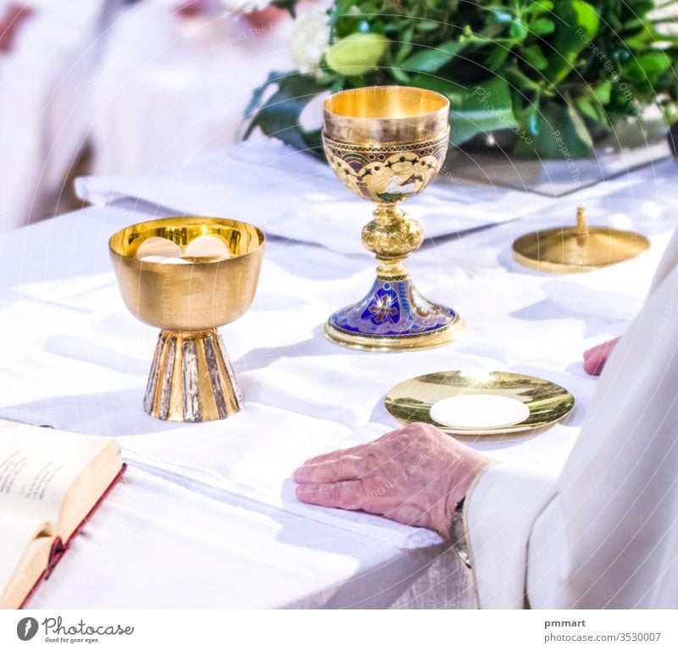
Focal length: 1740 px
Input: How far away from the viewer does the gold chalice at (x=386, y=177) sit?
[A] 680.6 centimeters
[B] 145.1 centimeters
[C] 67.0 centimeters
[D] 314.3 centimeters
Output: B
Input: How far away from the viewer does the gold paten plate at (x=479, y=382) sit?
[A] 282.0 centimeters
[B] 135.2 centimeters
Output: B
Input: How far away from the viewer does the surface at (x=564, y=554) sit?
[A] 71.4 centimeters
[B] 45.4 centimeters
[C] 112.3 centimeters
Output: C
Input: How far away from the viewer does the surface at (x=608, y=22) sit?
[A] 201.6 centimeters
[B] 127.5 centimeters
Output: A
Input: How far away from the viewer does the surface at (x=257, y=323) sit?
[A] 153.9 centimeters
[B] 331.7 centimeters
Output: A
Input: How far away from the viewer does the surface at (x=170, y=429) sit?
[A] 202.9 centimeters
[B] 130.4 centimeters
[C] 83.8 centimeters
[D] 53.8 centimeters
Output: B
